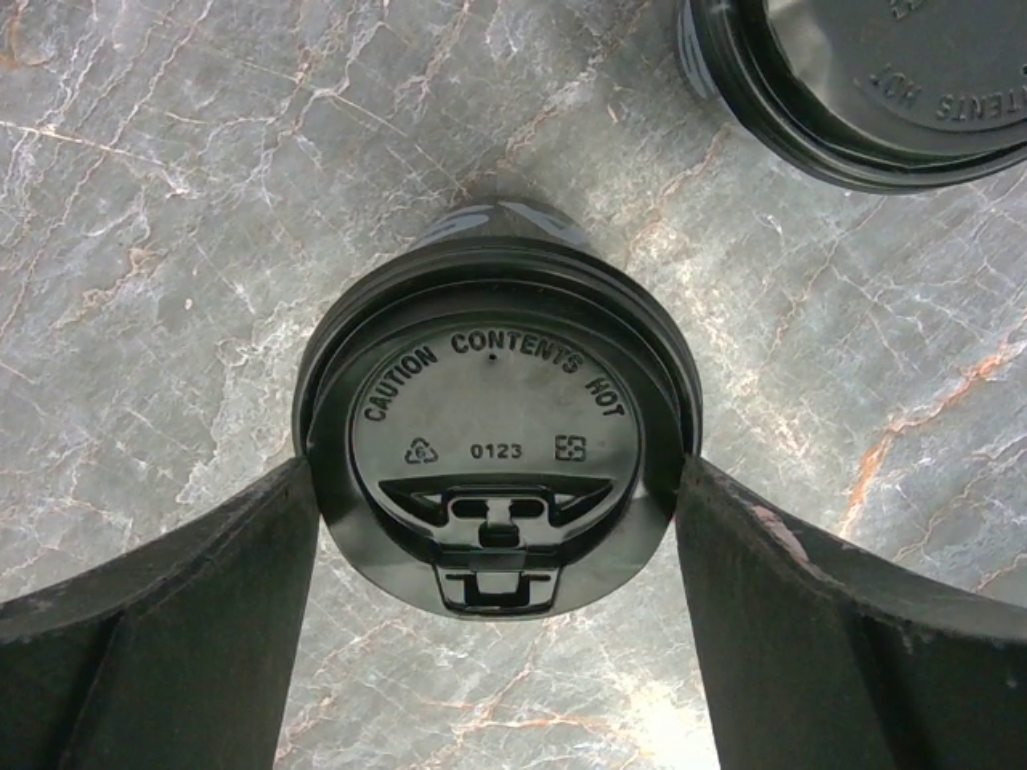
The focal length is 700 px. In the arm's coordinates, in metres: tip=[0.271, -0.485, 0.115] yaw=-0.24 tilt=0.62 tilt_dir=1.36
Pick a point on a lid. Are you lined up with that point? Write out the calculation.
Lid: pixel (501, 409)
Where the gripper would land if lowered vertically: (496, 473)
Offset right in the picture ~ 0.002 m
Offset up in the picture ~ 0.019 m
Picture right, in the arm's axes = (cos(yaw), sin(yaw)) = (cos(-0.24), sin(-0.24)) = (0.971, -0.238)
Picture up, in the arm's axes = (-sin(yaw), cos(yaw)) = (0.238, 0.971)
Move = offset right * picture right + offset up * picture up = 0.002 * (0.971, -0.238) + 0.019 * (0.238, 0.971) = (0.006, 0.018) m
Target = tip + move = (0.271, -0.485) + (0.006, 0.018) = (0.277, -0.467) m
Distance to move = sqrt(0.006**2 + 0.018**2) = 0.019 m
Lined up (within 0.02 m)? 0.019 < 0.02, so yes
